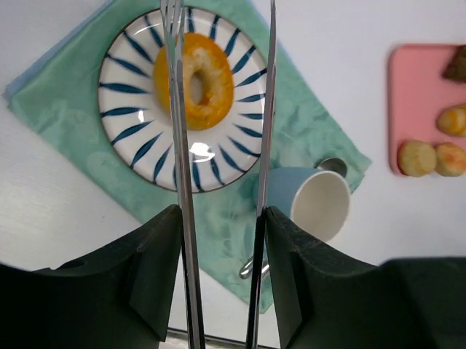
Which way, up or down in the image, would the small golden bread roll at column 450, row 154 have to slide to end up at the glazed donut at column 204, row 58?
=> Up
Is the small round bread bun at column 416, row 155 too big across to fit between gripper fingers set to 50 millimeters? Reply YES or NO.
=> YES
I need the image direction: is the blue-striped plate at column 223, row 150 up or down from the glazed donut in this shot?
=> Down
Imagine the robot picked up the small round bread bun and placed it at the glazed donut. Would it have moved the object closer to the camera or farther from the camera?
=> Closer
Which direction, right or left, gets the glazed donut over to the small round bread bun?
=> Right
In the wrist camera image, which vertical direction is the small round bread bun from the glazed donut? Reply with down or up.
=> Down
